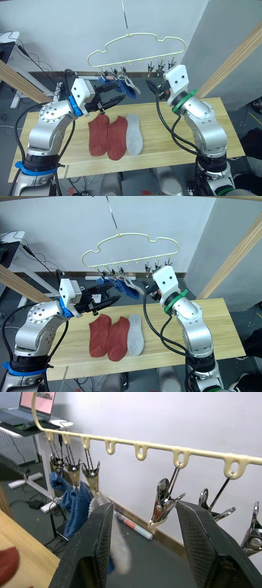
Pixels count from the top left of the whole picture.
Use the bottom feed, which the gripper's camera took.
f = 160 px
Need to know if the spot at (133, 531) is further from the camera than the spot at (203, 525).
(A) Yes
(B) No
(A)
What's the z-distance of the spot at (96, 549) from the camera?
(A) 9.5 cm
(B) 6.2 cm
(B)
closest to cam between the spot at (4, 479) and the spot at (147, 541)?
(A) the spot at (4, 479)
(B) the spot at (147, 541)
(A)
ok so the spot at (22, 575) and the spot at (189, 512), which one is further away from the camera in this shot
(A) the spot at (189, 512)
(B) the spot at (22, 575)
(B)
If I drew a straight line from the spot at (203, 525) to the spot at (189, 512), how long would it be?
1.5 cm
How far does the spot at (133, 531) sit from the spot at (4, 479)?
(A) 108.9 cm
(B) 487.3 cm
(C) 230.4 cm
(A)
